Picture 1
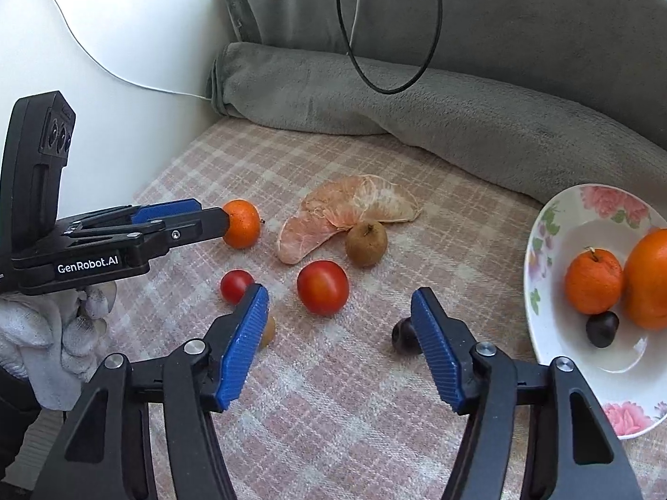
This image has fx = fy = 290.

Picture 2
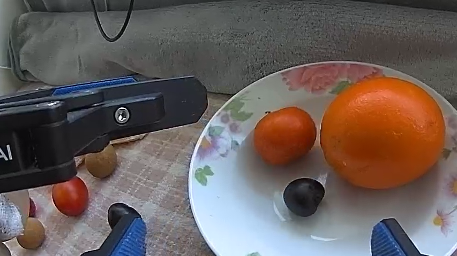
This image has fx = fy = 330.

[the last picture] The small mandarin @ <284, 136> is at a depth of 8 in.
